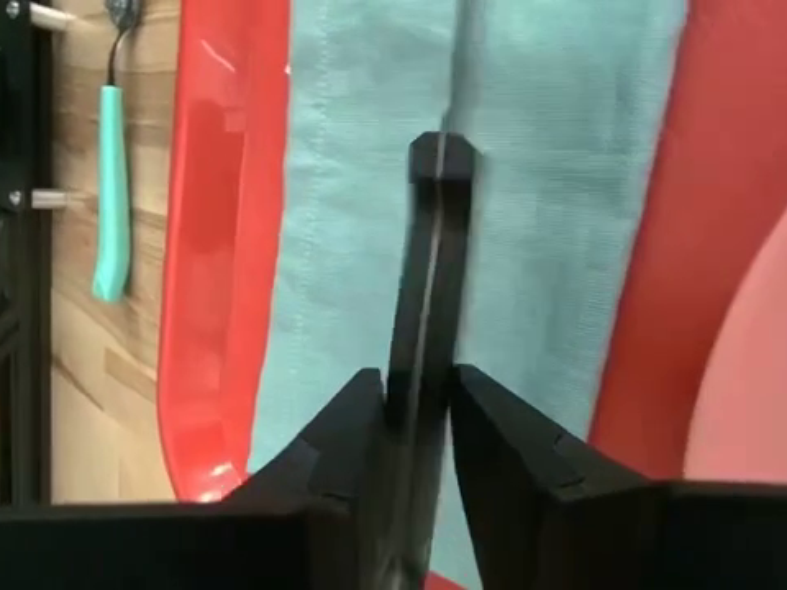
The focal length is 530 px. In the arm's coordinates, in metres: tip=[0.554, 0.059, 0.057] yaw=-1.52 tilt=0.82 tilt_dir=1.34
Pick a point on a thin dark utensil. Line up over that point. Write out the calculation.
Thin dark utensil: at (433, 279)
Going straight down, the gripper lands at: (516, 352)
Error right in the picture ≈ 0.009 m, ignoring height (the point only appears left of the landing spot because of the viewpoint)
Error up in the picture ≈ 0.024 m
Picture right, in the arm's axes = (cos(yaw), sin(yaw)) = (cos(-1.52), sin(-1.52)) = (0.051, -0.999)
Picture up, in the arm's axes = (-sin(yaw), cos(yaw)) = (0.999, 0.051)
Move = error right * picture right + error up * picture up = 0.009 * (0.051, -0.999) + 0.024 * (0.999, 0.051) = (0.024, -0.008) m
Target = tip + move = (0.554, 0.059) + (0.024, -0.008) = (0.578, 0.051) m
Length of the move = sqrt(0.024^2 + (-0.008)^2) = 0.025 m
Lined up before the move (within 0.02 m)? 0.025 >= 0.02, so no
